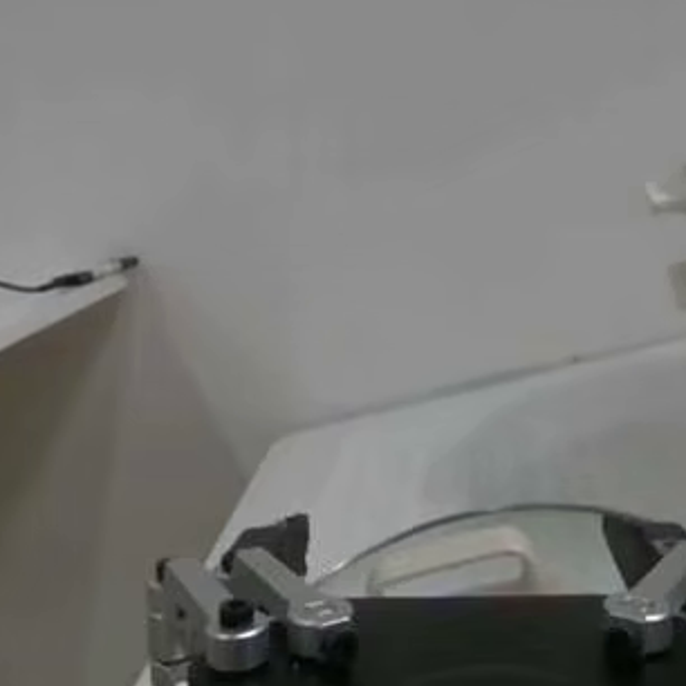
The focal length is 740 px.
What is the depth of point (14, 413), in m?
0.813
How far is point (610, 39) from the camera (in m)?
0.659
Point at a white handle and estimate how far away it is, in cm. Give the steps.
Location: (453, 552)
Opposite edges: (378, 566), (535, 558)
Size in pixels = √((535 − 378)² + (566 − 558)²) = 157 px
Actual size ≈ 7.9 cm
Depth = focal length × actual size ÷ size in pixels = 740 × 7.9 ÷ 157 = 37.2 cm
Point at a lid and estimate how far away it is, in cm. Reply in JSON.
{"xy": [525, 550], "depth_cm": 35.7}
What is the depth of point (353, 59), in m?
0.680
